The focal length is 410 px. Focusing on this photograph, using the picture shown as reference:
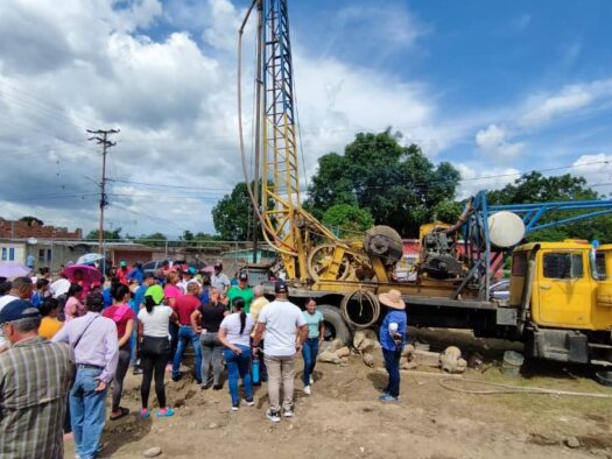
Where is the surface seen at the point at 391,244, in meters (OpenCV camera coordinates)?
(1.78, 0.32, 8.89)

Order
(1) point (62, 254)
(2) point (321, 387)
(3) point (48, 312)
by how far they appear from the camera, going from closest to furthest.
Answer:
1. (3) point (48, 312)
2. (2) point (321, 387)
3. (1) point (62, 254)

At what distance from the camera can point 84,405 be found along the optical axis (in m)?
3.62

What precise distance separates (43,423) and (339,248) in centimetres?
794

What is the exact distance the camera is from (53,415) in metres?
2.23

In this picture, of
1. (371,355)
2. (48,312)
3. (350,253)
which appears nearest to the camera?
(48,312)

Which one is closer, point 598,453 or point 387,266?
point 598,453

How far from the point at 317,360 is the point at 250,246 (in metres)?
26.0

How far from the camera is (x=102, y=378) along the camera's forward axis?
3.61 metres

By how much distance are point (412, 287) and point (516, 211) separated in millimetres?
2818

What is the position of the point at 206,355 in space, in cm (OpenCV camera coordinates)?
(-151, 192, 608)

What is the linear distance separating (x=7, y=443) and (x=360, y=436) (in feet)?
11.8

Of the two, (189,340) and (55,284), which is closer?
(189,340)

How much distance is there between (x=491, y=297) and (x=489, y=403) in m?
2.99

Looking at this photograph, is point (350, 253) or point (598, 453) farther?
point (350, 253)

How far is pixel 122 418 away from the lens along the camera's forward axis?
4.80 meters

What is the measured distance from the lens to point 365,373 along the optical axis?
7.19 meters

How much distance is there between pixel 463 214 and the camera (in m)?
8.80

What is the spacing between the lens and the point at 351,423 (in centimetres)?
498

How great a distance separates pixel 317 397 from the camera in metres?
5.89

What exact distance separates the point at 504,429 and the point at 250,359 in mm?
3228

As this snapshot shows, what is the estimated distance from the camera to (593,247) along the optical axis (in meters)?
7.41

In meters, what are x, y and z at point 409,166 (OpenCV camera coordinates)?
(7.50, -4.60, 31.02)
